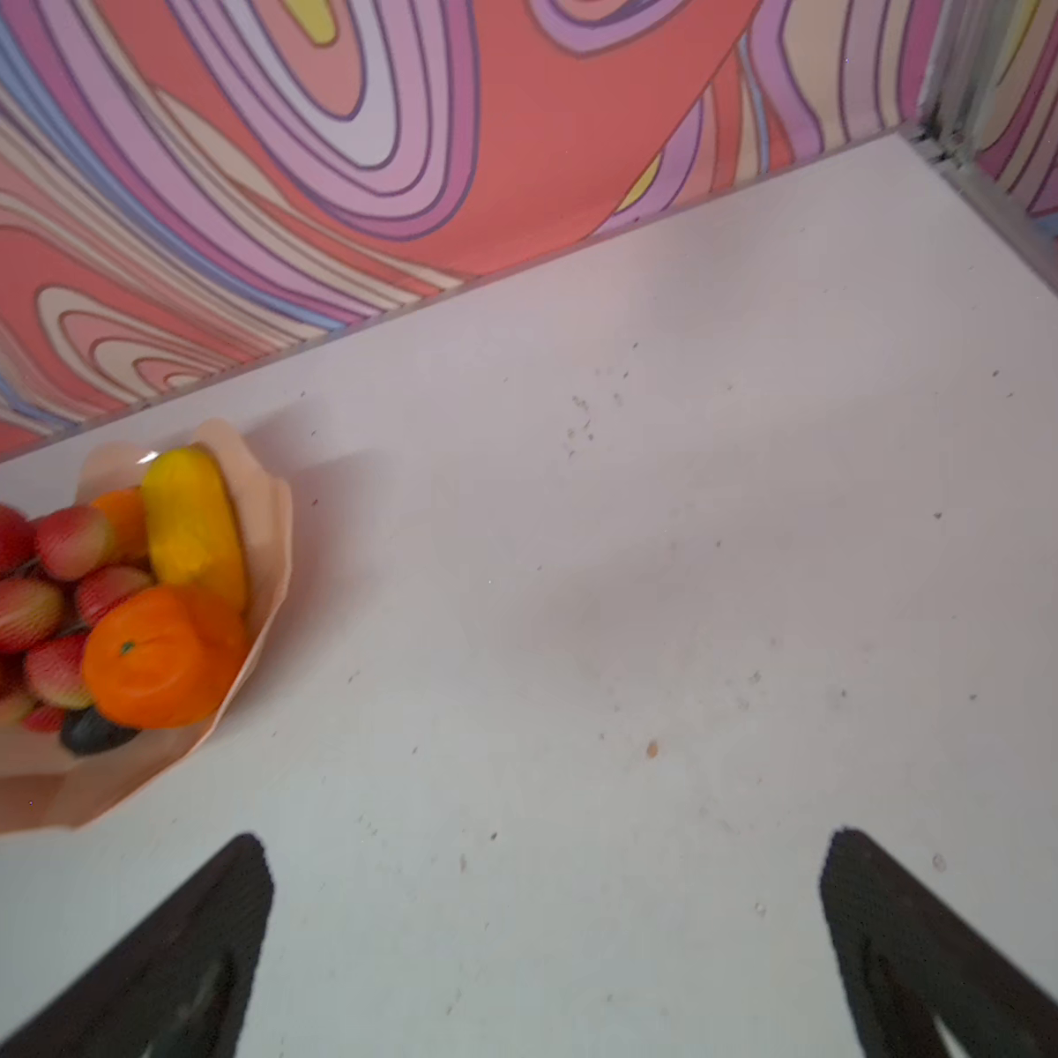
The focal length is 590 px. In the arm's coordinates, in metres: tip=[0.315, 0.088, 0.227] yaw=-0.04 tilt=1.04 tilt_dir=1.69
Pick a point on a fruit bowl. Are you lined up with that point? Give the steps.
Fruit bowl: pixel (28, 787)
Spot straight below the gripper: (659, 898)
Error right in the picture ~ -0.342 m
Error up in the picture ~ 0.053 m
Picture right, in the arm's axes = (cos(yaw), sin(yaw)) = (cos(-0.04), sin(-0.04)) = (0.999, -0.040)
Picture up, in the arm's axes = (-sin(yaw), cos(yaw)) = (0.040, 0.999)
Move = error right * picture right + error up * picture up = -0.342 * (0.999, -0.040) + 0.053 * (0.040, 0.999) = (-0.340, 0.067) m
Goal = tip + move = (0.315, 0.088) + (-0.340, 0.067) = (-0.025, 0.155) m
Distance to move = sqrt((-0.340)**2 + 0.067**2) = 0.347 m
Lined up (within 0.02 m)? 0.347 >= 0.02, so no
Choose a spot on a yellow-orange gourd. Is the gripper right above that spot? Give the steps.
Yellow-orange gourd: pixel (187, 504)
Spot straight below the gripper: (659, 898)
Error right in the picture ~ -0.276 m
Error up in the picture ~ 0.210 m
Picture right, in the arm's axes = (cos(yaw), sin(yaw)) = (cos(-0.04), sin(-0.04)) = (0.999, -0.040)
Picture up, in the arm's axes = (-sin(yaw), cos(yaw)) = (0.040, 0.999)
Move = error right * picture right + error up * picture up = -0.276 * (0.999, -0.040) + 0.210 * (0.040, 0.999) = (-0.267, 0.221) m
Goal = tip + move = (0.315, 0.088) + (-0.267, 0.221) = (0.048, 0.309) m
Distance to move = sqrt((-0.267)**2 + 0.221**2) = 0.347 m
Lined up (within 0.02 m)? 0.347 >= 0.02, so no
